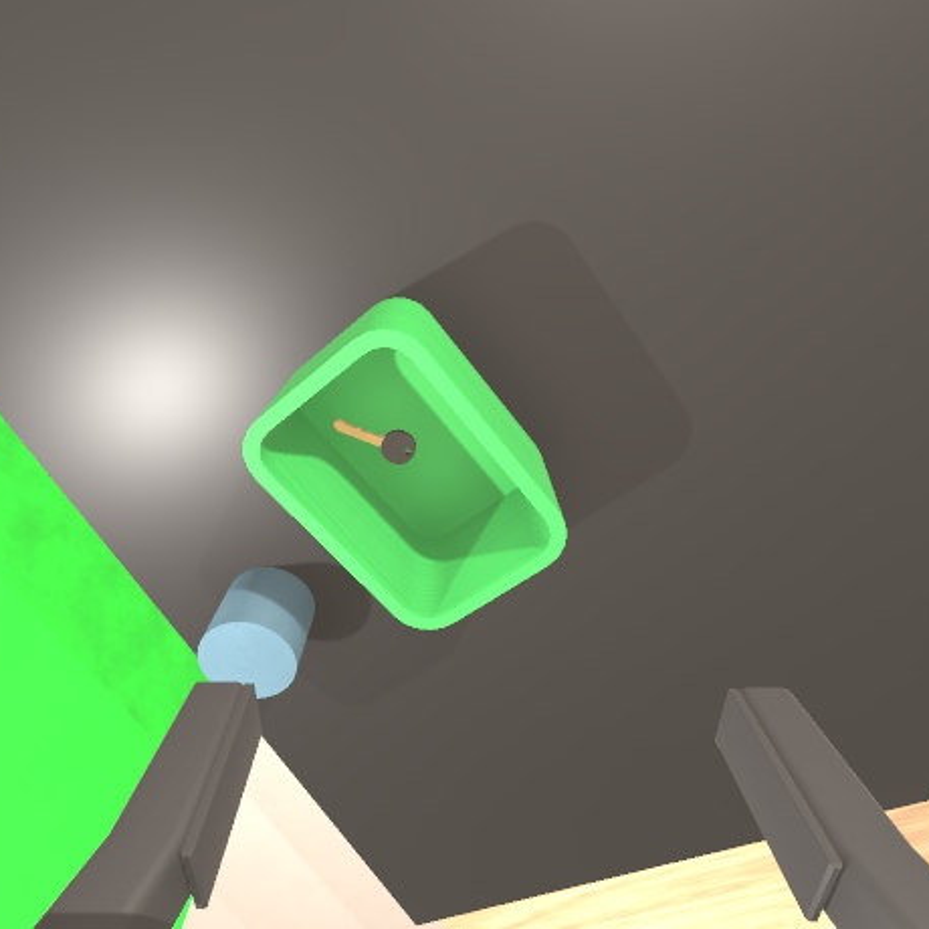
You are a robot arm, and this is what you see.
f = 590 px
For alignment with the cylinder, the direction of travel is left.
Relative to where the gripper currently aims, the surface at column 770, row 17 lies 13.1 centimeters right and 15.5 centimeters up.
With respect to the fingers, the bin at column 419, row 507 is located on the left.
